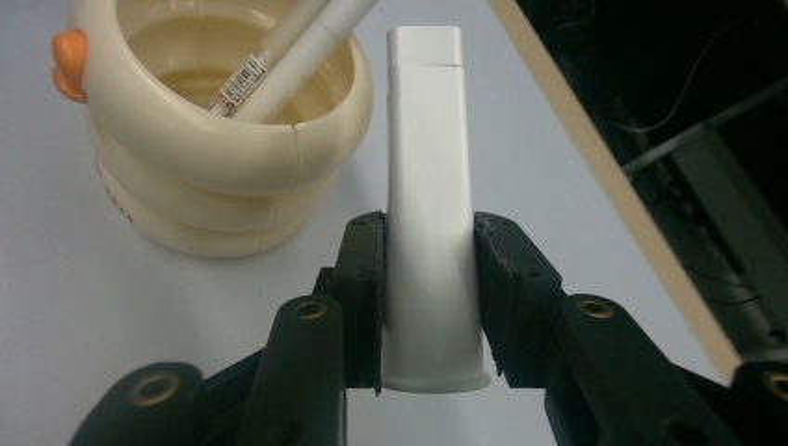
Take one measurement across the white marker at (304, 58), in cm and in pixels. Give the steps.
True size ≈ 1.1 cm
Edge pixels: (292, 48), (316, 68)
Size in the image = √((316 - 292)² + (68 - 48)²) = 31 px
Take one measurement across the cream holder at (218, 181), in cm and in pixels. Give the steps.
True size ≈ 9.8 cm
Edge pixels: (88, 128), (367, 128)
Size in the image = 367 - 88 = 279 px
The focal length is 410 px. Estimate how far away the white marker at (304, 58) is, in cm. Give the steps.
Distance from the camera = focal length · true size / size in the image = 410 · 1.1 / 31 = 14.5 cm
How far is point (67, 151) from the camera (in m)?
0.186
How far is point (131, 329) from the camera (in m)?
0.170
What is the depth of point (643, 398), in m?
0.050
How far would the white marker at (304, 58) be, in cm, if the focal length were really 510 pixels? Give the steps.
Distance from the camera = focal length · true size / size in the image = 510 · 1.1 / 31 = 18.1 cm
